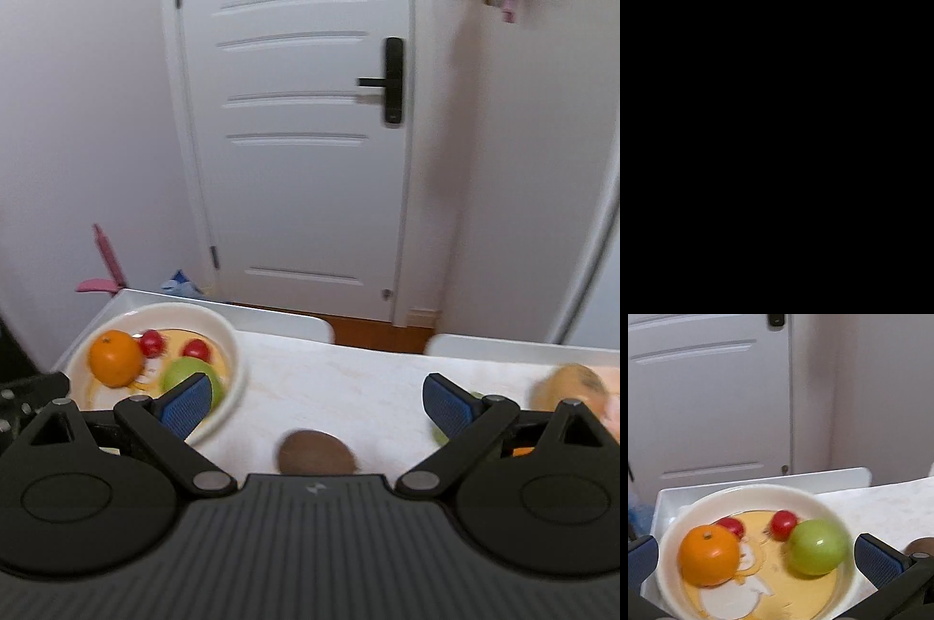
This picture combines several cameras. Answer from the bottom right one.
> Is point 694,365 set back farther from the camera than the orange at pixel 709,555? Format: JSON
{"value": true}
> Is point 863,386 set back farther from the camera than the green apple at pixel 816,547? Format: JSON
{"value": true}
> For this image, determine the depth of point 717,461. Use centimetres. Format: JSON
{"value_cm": 135.5}
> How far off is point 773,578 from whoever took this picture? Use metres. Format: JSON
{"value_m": 0.290}
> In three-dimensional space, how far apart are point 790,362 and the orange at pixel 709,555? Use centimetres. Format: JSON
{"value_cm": 103.3}
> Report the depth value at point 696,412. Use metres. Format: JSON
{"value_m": 1.201}
